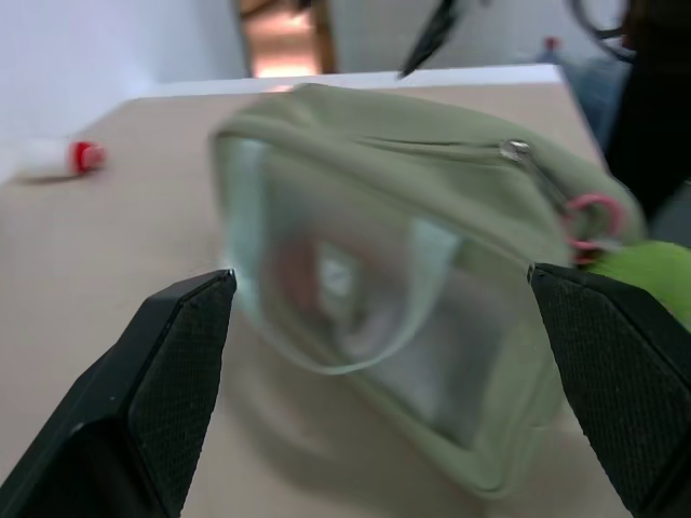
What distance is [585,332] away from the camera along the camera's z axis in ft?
0.263

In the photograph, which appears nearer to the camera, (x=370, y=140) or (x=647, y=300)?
(x=647, y=300)

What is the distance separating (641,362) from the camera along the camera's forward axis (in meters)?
0.065

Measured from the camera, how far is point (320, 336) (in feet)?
0.828

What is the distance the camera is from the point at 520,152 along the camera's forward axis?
0.536ft

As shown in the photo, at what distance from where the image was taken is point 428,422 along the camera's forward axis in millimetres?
214

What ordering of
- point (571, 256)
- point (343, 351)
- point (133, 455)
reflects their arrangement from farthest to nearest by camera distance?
point (343, 351)
point (571, 256)
point (133, 455)

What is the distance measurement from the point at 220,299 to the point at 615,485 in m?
0.082

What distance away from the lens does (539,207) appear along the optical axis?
0.159 m

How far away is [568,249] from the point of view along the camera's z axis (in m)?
0.155

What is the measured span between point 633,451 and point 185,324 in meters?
0.077

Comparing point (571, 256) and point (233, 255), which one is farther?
point (233, 255)

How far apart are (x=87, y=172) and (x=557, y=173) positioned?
0.606 metres

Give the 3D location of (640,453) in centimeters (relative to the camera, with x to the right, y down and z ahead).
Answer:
(4.6, 3.0, 6.5)

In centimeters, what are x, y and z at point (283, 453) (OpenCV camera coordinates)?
(-3.7, 11.4, 24.5)

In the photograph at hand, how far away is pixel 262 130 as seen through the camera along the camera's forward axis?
0.744 ft

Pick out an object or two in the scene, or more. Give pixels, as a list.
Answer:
- clear plastic window (356,314)

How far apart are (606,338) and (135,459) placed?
7.8 cm
